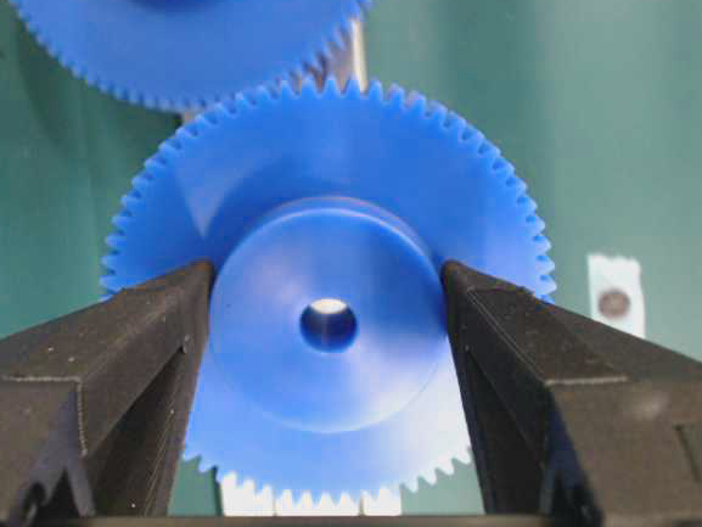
Operator: I want the one farther from the camera, pixel (107, 331) or pixel (68, 257).
Robot: Pixel (68, 257)
Operator: How much extra distance from the camera does pixel (161, 125) have compared with pixel (481, 306)?
Robot: About 7.5 in
Operator: Of pixel (5, 209) and pixel (461, 435), which is a longer way from the camera?
Robot: Pixel (5, 209)
